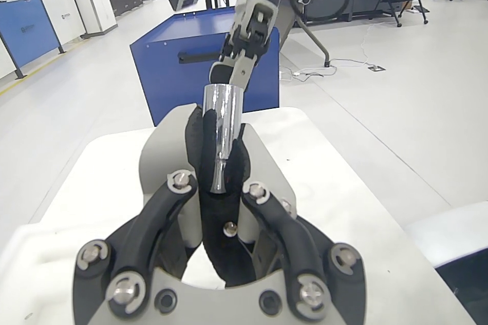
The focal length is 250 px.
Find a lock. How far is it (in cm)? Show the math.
Pixel: (221, 109)
Endpoints: (218, 193), (224, 83)
Size in the image = √((224 - 218)² + (193 - 83)²) = 110 px
Actual size ≈ 5.5 cm
Distance from the camera = focal length · actual size / size in the image = 250 · 5.5 / 110 = 12.5 cm
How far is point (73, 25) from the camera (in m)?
5.30
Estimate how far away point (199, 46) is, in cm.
66.4
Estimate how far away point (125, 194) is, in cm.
48.3
